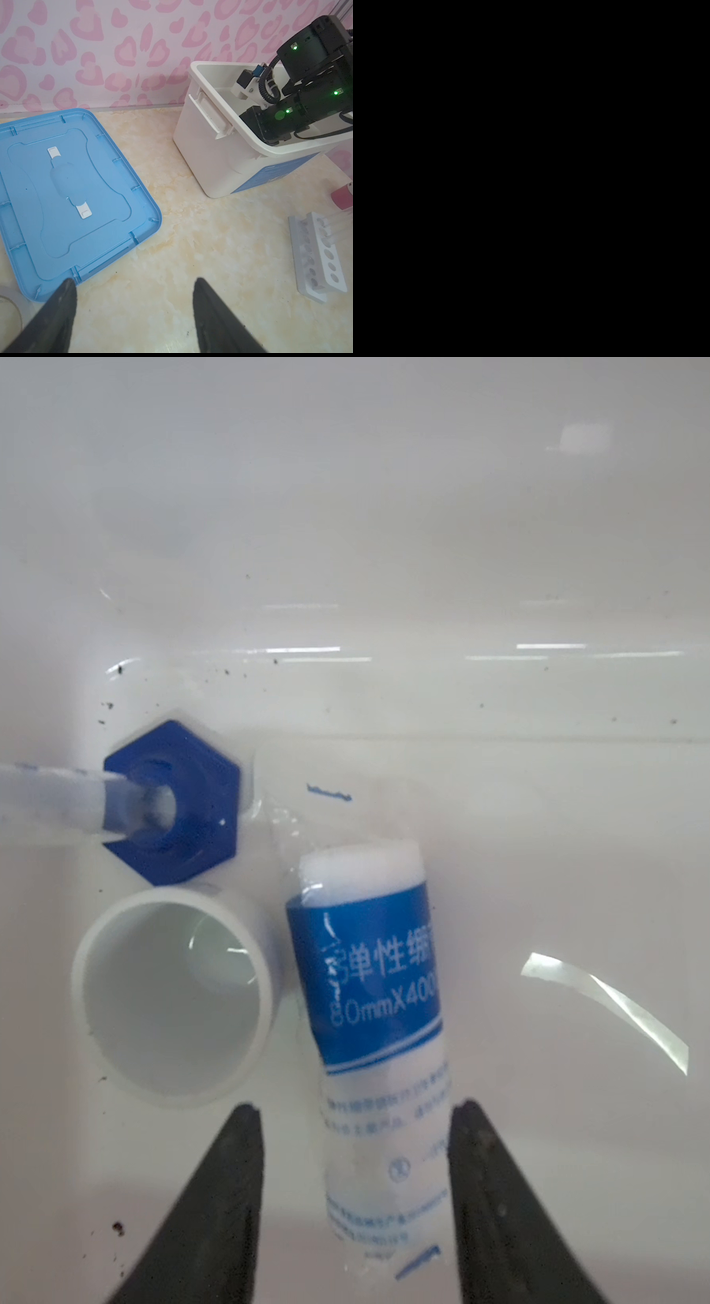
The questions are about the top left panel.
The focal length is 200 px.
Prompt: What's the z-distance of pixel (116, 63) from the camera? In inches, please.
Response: It's about 18.1 in away.

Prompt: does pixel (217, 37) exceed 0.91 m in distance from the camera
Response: no

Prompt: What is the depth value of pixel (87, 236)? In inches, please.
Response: 11.8 in.

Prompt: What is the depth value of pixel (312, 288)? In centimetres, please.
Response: Estimated at 41.5 cm.

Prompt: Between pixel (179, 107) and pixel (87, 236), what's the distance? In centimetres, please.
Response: 45.7 cm

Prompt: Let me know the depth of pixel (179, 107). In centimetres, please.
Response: It's roughly 62.2 cm from the lens.

